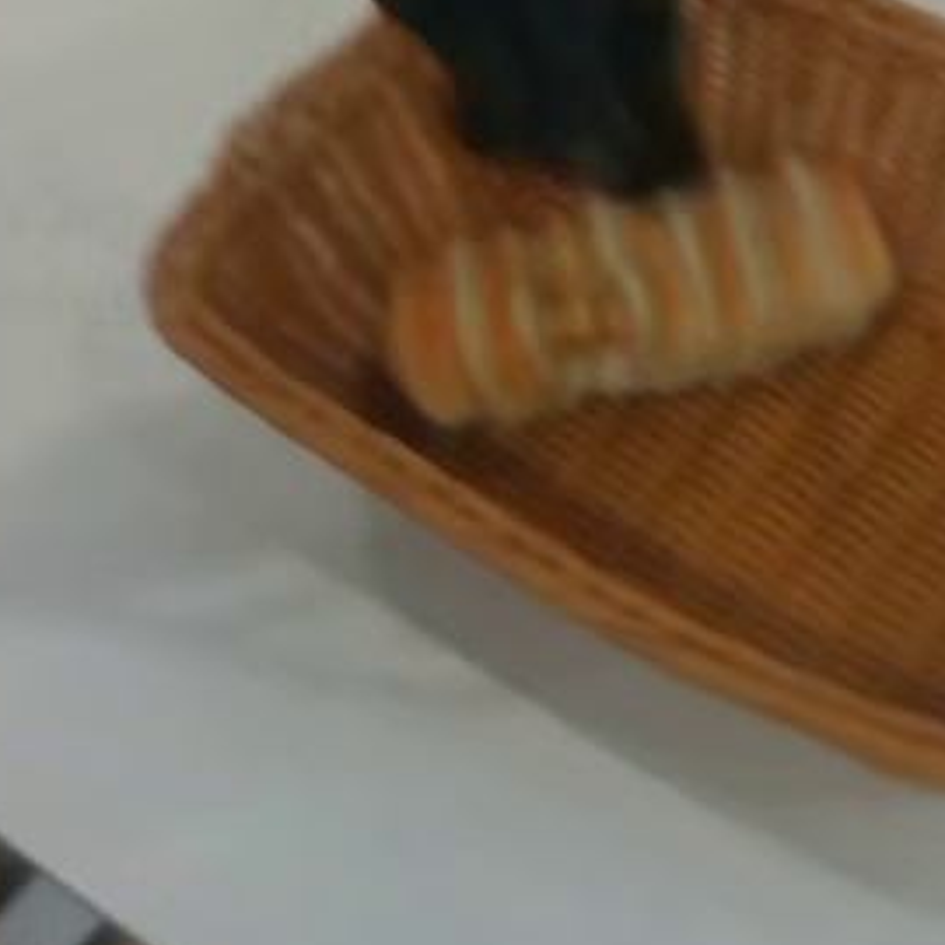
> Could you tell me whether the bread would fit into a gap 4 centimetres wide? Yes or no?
No
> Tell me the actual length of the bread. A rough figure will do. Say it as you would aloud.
Fifteen centimetres
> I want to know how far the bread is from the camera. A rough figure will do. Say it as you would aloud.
Fifty-nine centimetres
